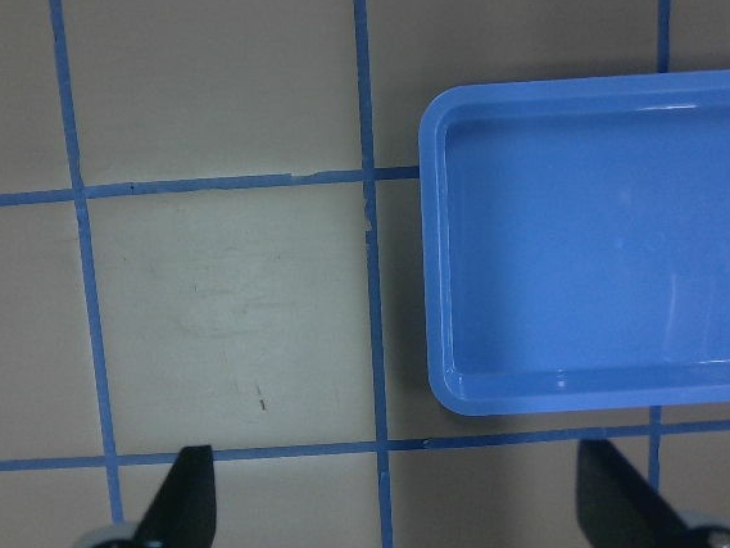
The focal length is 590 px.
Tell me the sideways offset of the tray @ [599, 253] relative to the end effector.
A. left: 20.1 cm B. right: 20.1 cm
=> B
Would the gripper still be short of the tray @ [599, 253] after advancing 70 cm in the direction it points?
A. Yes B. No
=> B
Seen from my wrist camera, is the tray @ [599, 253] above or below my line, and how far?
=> Up: 1.2 cm
